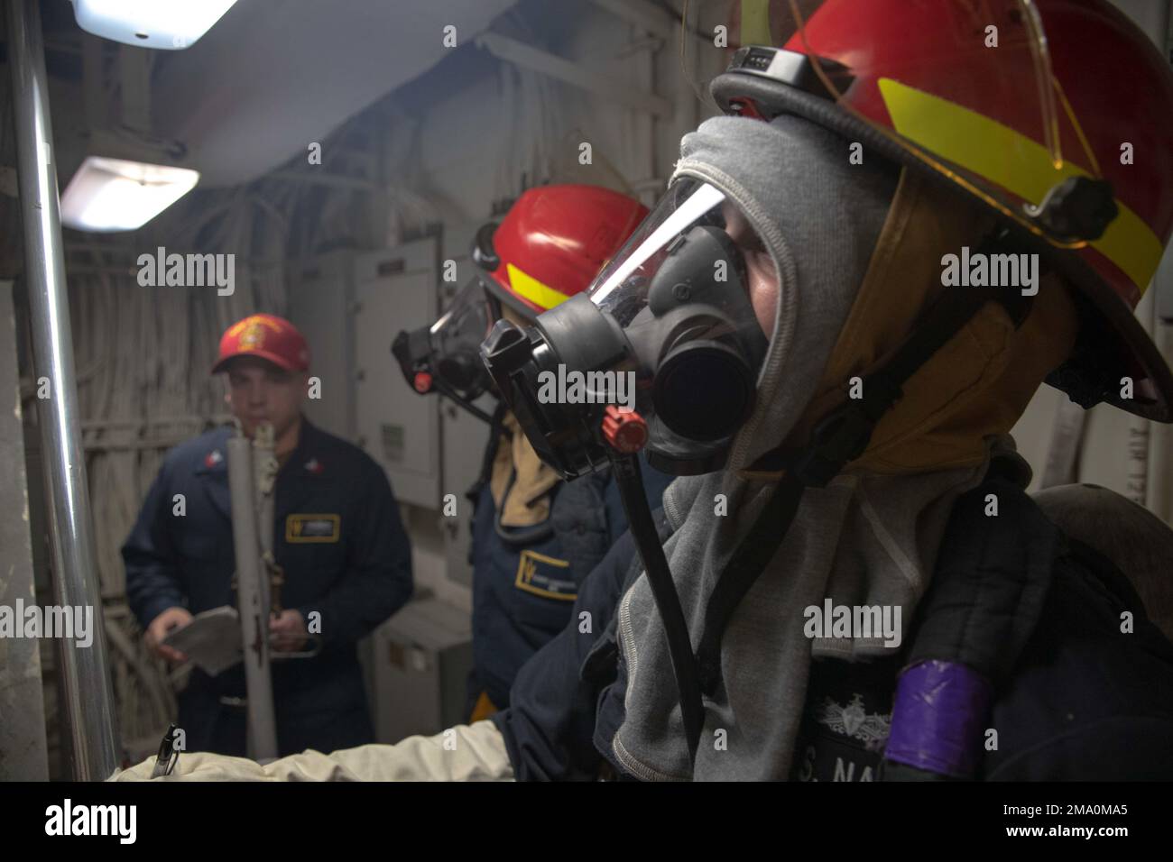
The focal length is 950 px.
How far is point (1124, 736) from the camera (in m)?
0.776
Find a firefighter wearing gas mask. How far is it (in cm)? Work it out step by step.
Pixel: (515, 476)
Edges: (501, 706), (534, 190)
Size in the image = √((534 − 501)² + (706 − 190)²) = 517 px
Physical size ≈ 89.0 cm
Distance from the camera = focal length × physical size ÷ size in the image = 950 × 89.0 ÷ 517 = 163.5 cm
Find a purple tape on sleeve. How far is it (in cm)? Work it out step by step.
Pixel: (938, 718)
Edges: (931, 771), (948, 662)
Size in the image = √((948 − 931)² + (771 − 662)²) = 110 px
Physical size ≈ 9.3 cm
Distance from the camera = focal length × physical size ÷ size in the image = 950 × 9.3 ÷ 110 = 80.3 cm
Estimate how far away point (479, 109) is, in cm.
279.4
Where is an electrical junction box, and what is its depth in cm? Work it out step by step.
Pixel: (382, 375)
Edges: (391, 249), (405, 502)
Size in the image = √((405 − 391)² + (502 − 249)²) = 253 px
Physical size ≈ 80.0 cm
Distance from the camera = focal length × physical size ÷ size in the image = 950 × 80.0 ÷ 253 = 300.4 cm
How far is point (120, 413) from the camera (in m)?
2.997
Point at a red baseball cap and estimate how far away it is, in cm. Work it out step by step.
Pixel: (264, 343)
Edges: (221, 340), (309, 347)
Size in the image = √((309 − 221)² + (347 − 340)²) = 88 px
Physical size ≈ 19.7 cm
Distance from the camera = focal length × physical size ÷ size in the image = 950 × 19.7 ÷ 88 = 212.7 cm
